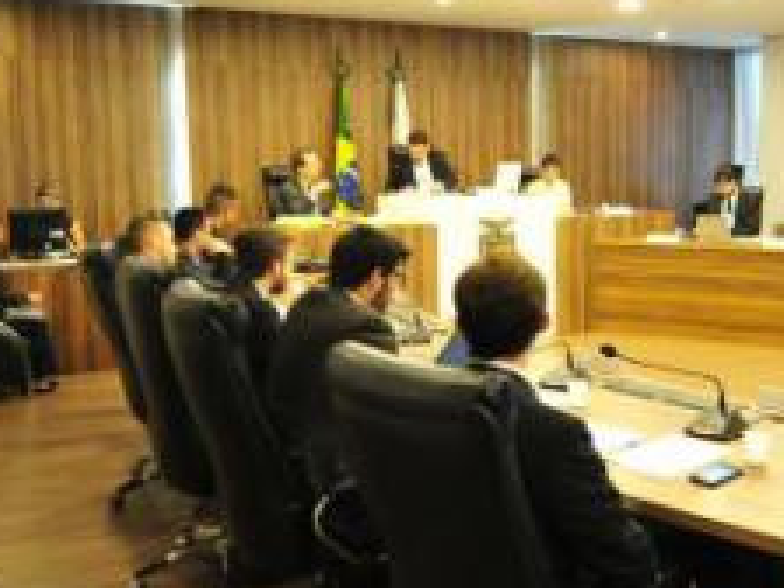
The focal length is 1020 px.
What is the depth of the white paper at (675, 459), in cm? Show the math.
Opposite edges: (612, 457), (721, 457)
True size across the line of sight ≈ 25.8 cm
Size in the image = 721 − 612 = 109 px
Depth = focal length × true size ÷ size in the image = 1020 × 25.8 ÷ 109 = 241.4 cm
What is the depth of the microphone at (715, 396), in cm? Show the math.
Opposite edges: (599, 342), (747, 432)
True size across the line of sight ≈ 43.9 cm
Size in the image = √((747 − 599)² + (432 − 342)²) = 173 px
Depth = focal length × true size ÷ size in the image = 1020 × 43.9 ÷ 173 = 258.8 cm
